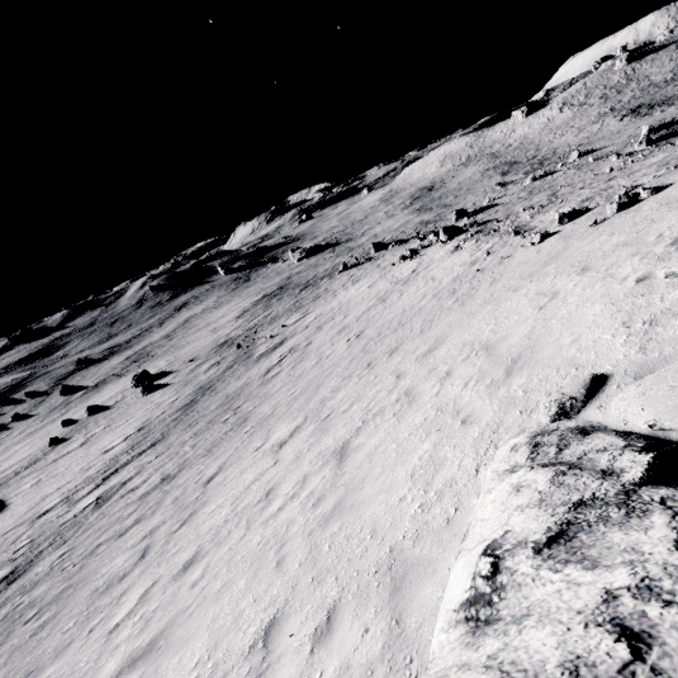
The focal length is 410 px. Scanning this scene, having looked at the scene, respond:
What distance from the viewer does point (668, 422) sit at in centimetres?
411

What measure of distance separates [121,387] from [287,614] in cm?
4210

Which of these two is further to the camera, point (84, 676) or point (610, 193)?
point (610, 193)

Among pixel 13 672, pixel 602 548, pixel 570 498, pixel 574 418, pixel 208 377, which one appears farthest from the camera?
pixel 208 377

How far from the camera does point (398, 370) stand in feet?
38.3

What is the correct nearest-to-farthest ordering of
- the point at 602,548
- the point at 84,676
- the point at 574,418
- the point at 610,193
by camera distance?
the point at 602,548 < the point at 574,418 < the point at 84,676 < the point at 610,193

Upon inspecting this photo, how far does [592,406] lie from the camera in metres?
5.29

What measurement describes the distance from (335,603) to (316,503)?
2646 millimetres

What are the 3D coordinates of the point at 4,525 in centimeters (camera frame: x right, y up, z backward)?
(-1537, -865, -1918)

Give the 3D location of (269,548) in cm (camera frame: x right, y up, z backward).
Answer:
(-133, -405, -767)

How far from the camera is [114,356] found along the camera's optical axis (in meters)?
65.8

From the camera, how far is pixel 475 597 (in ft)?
9.24

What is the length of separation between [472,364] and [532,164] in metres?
62.8

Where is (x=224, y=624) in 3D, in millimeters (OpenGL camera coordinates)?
(-1867, -4707, -6513)

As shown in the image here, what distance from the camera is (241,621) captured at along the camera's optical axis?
6.32 m

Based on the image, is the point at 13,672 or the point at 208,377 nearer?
the point at 13,672

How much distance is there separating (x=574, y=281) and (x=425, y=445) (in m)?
5.45

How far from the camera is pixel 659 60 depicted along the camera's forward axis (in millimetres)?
79701

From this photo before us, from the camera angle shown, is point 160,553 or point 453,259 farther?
point 453,259

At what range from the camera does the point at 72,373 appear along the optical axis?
2568 inches

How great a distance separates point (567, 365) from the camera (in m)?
6.53

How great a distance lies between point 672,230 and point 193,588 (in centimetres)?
1254

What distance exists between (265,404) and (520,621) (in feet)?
49.0
